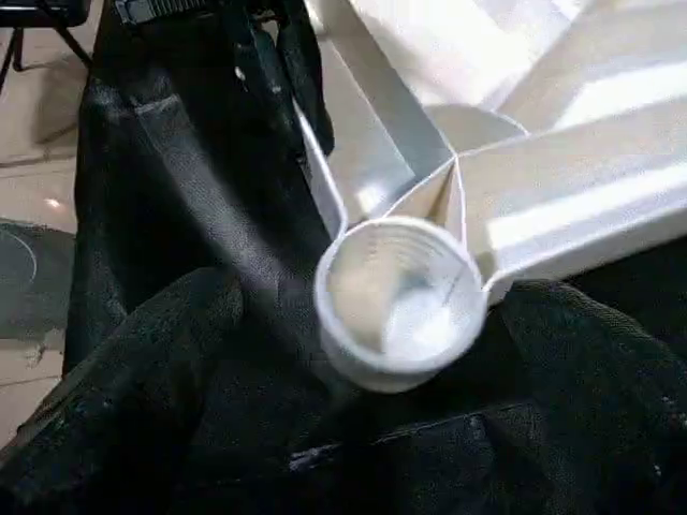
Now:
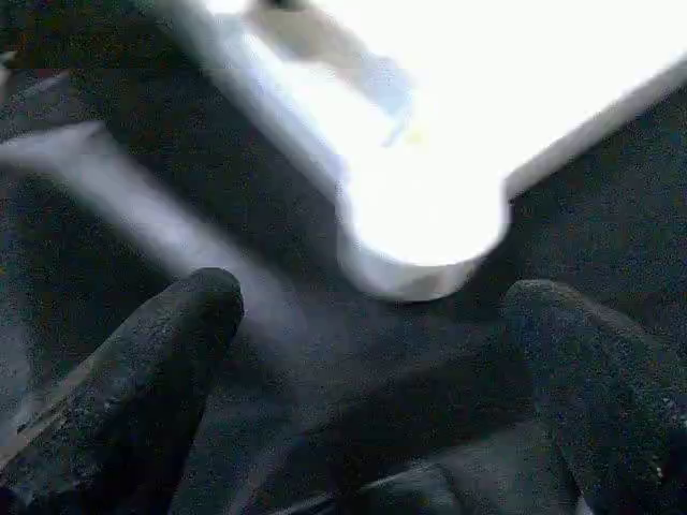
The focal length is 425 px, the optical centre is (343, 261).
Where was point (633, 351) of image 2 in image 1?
on the gripper
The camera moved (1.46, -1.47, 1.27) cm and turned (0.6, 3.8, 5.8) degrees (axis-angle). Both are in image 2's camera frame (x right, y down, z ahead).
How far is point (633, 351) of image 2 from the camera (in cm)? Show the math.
In image 1: it moves with the camera, so can't triangulate
Depth ~ 6.8 cm
